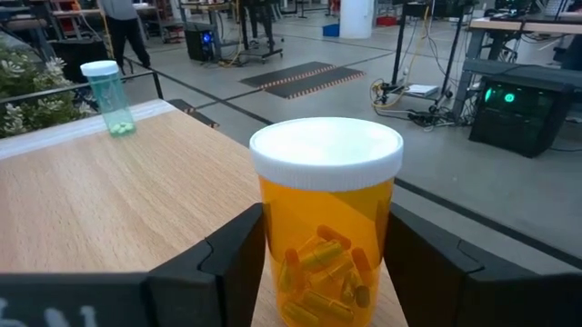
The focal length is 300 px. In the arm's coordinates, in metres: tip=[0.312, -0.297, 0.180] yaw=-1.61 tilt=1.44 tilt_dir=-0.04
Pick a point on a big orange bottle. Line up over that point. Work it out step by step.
Big orange bottle: pixel (325, 218)
Spot straight below the gripper: (324, 218)
Offset right in the picture ≈ -0.002 m
Offset up in the picture ≈ -0.020 m
Picture right, in the arm's axes = (cos(yaw), sin(yaw)) = (cos(-1.61), sin(-1.61)) = (-0.039, -0.999)
Picture up, in the arm's axes = (-sin(yaw), cos(yaw)) = (0.999, -0.039)
Move = offset right · picture right + offset up · picture up = -0.002 · (-0.039, -0.999) + (-0.020) · (0.999, -0.039) = (-0.020, 0.003) m
Target = tip + move = (0.312, -0.297) + (-0.020, 0.003) = (0.292, -0.294) m
Length of the move = √((-0.020)² + 0.003²) = 0.02022 m
Lined up before moving (within 0.02 m)? 0.02022 ≥ 0.02, so no
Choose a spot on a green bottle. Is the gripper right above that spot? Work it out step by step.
Green bottle: pixel (107, 95)
Spot straight below the gripper: (324, 218)
Offset right in the picture ≈ -0.175 m
Offset up in the picture ≈ 0.166 m
Picture right, in the arm's axes = (cos(yaw), sin(yaw)) = (cos(-1.61), sin(-1.61)) = (-0.039, -0.999)
Picture up, in the arm's axes = (-sin(yaw), cos(yaw)) = (0.999, -0.039)
Move = offset right · picture right + offset up · picture up = -0.175 · (-0.039, -0.999) + 0.166 · (0.999, -0.039) = (0.173, 0.168) m
Target = tip + move = (0.312, -0.297) + (0.173, 0.168) = (0.485, -0.129) m
Length of the move = √(0.173² + 0.168²) = 0.241 m
Lined up (within 0.02 m)? 0.241 ≥ 0.02, so no
